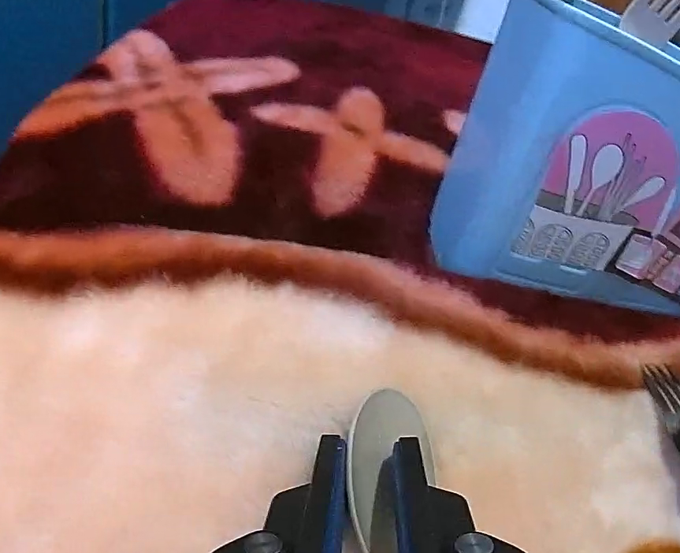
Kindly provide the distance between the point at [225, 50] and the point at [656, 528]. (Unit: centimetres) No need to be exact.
Approx. 33 cm.
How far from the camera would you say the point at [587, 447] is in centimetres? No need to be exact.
Approx. 14 cm.
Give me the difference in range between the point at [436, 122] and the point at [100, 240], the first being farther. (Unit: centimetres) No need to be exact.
Approx. 11 cm.
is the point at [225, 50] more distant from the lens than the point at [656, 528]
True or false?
True.
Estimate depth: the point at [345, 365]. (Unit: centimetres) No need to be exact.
Approx. 14 cm.
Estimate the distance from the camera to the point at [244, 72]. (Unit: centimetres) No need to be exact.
Approx. 26 cm.
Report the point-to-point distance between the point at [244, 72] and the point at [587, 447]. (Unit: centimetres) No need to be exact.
Approx. 26 cm.
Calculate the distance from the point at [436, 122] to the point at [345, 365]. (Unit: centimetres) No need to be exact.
Approx. 18 cm.
